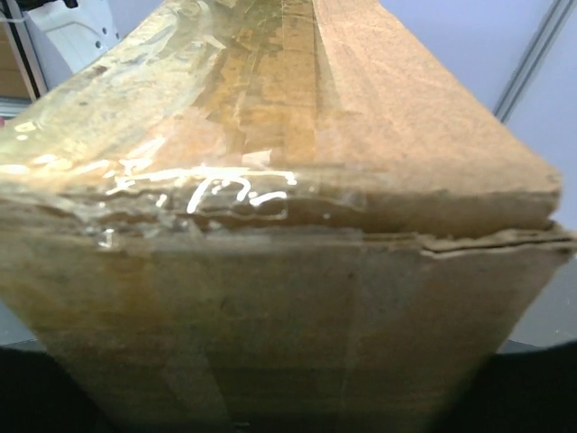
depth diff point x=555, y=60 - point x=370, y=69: 26 in.
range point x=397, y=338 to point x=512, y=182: 1 in.
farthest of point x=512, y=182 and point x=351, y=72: Point x=351, y=72.
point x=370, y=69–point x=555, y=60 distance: 35 in.
